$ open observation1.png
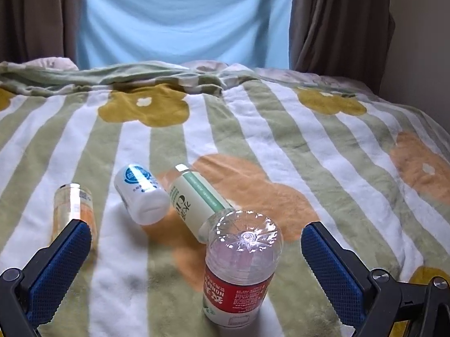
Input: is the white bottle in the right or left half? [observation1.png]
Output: left
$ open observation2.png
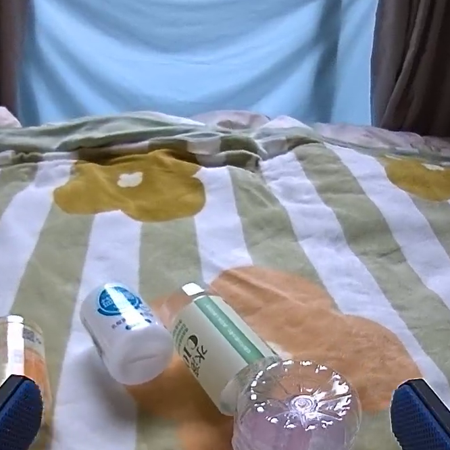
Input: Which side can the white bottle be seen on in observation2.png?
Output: left
